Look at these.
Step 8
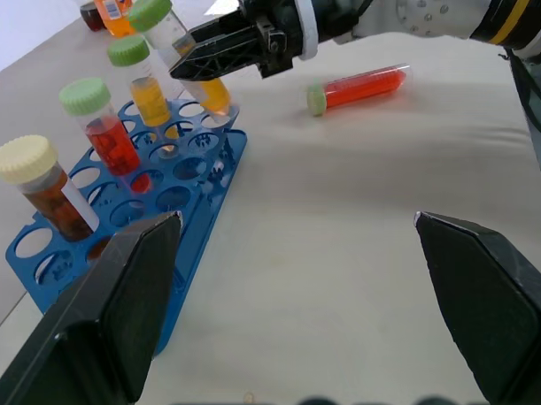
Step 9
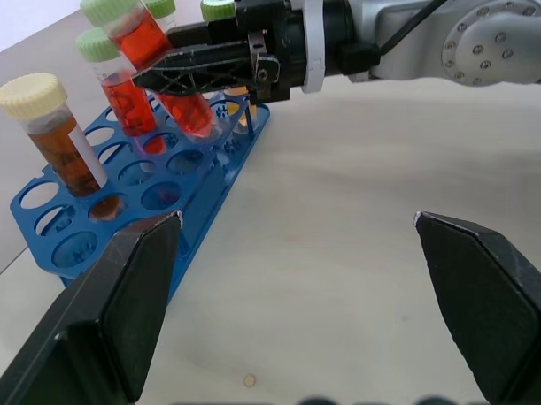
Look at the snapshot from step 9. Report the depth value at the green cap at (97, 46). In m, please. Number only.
0.234

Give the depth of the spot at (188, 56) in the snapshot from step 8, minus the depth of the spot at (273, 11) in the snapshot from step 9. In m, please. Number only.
0.072

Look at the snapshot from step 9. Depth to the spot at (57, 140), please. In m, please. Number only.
0.212

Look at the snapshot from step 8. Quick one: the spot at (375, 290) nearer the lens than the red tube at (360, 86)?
Yes

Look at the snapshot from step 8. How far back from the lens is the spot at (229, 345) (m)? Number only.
0.237

